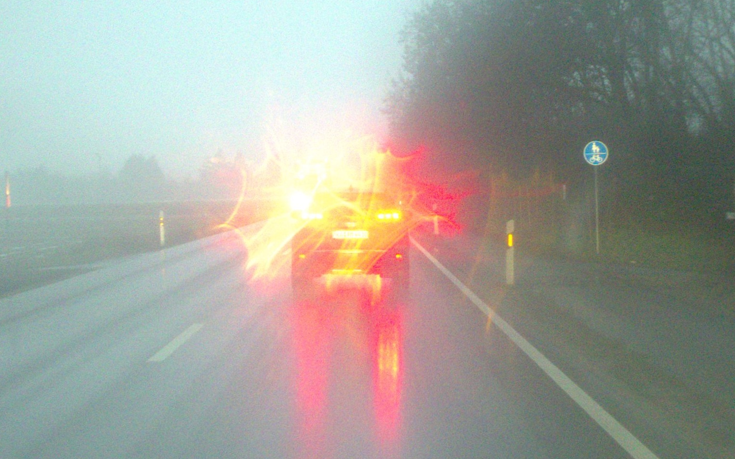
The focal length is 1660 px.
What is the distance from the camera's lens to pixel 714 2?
51.4 metres

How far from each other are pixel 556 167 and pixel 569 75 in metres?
2.30

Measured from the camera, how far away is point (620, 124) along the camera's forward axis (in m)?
41.2

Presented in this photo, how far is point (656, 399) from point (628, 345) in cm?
473

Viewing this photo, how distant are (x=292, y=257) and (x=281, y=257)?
0.79 ft

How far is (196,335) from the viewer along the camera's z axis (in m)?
17.0

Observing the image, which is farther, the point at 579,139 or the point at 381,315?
the point at 579,139

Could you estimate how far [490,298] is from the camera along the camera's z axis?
2326 centimetres

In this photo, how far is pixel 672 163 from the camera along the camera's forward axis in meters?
45.5

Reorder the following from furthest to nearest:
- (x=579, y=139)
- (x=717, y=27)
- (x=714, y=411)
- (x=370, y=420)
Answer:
(x=717, y=27) > (x=579, y=139) > (x=370, y=420) > (x=714, y=411)

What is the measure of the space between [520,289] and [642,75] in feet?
50.5

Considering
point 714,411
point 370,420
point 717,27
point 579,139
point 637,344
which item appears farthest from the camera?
point 717,27

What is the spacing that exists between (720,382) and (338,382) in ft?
29.7

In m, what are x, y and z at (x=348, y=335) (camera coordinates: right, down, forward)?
(-0.27, 1.49, 23.50)

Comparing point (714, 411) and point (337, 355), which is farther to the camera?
point (337, 355)

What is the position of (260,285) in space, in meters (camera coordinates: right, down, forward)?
(-1.52, 0.79, 23.47)

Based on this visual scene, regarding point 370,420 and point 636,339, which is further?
point 370,420

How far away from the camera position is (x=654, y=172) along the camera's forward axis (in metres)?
41.0

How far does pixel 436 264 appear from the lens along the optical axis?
76.8ft

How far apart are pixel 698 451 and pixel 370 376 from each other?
13487 mm

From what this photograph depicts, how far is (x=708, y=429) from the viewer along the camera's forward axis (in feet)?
37.4

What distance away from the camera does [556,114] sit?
41297 mm

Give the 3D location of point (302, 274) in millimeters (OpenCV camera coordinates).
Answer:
(-916, 634, 23432)
